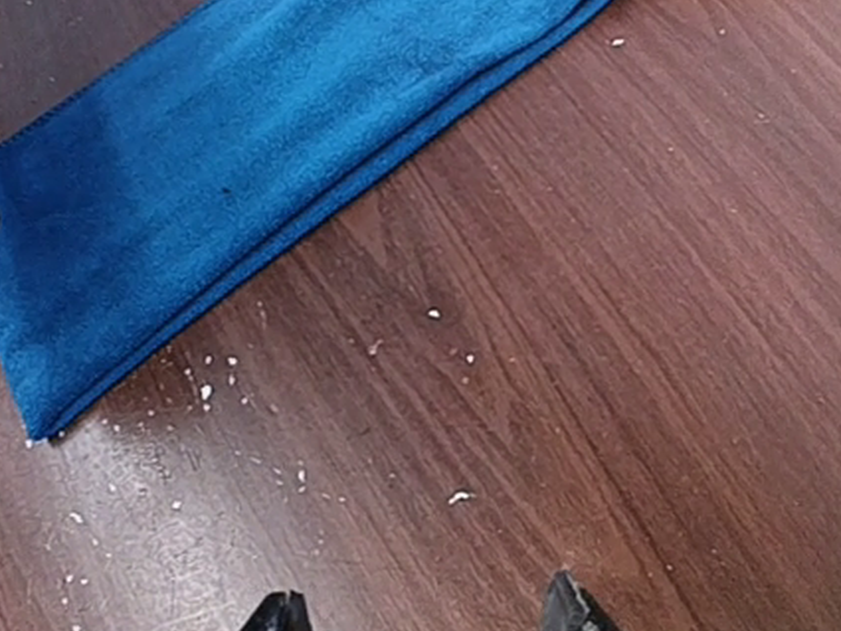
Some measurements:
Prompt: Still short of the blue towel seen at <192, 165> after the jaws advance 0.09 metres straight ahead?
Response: yes

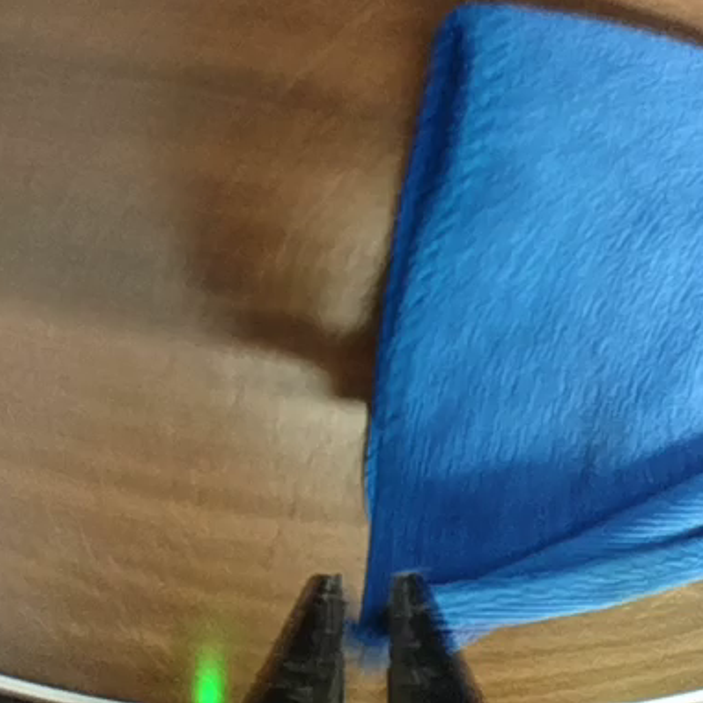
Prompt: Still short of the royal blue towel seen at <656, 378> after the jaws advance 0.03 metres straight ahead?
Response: yes

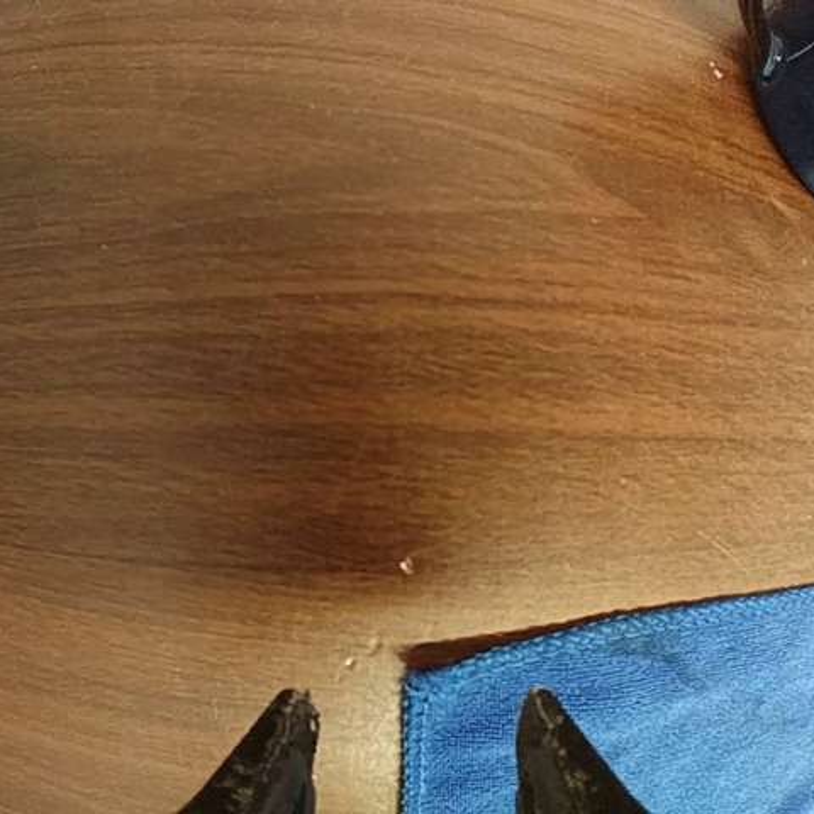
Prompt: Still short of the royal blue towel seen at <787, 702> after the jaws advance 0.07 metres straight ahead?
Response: no

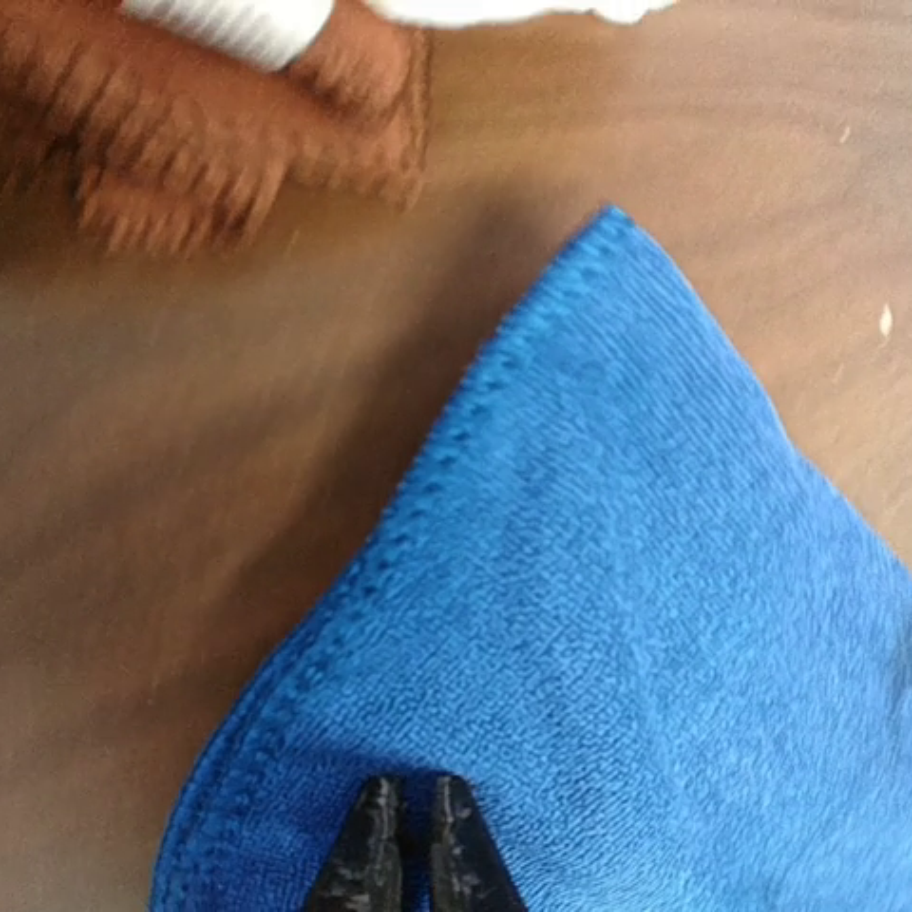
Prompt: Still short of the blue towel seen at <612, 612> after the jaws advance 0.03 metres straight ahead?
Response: no

